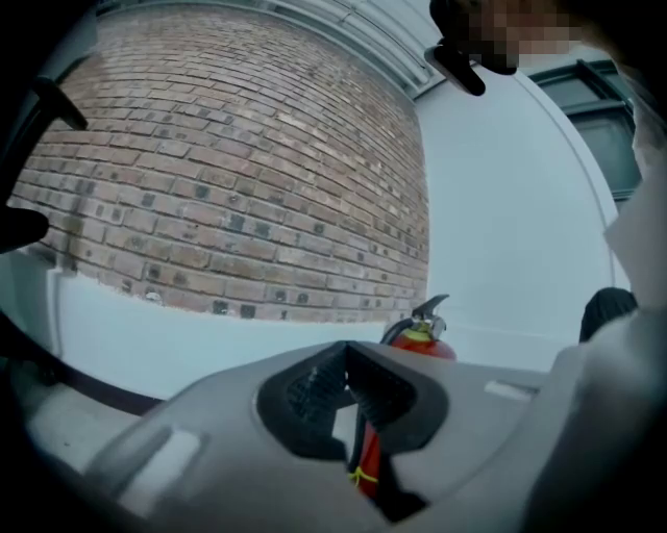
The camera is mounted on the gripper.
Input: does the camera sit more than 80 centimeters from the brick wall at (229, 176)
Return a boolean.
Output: False
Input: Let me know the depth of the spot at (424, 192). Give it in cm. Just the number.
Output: 95.9
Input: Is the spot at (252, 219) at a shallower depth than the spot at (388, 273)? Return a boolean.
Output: True
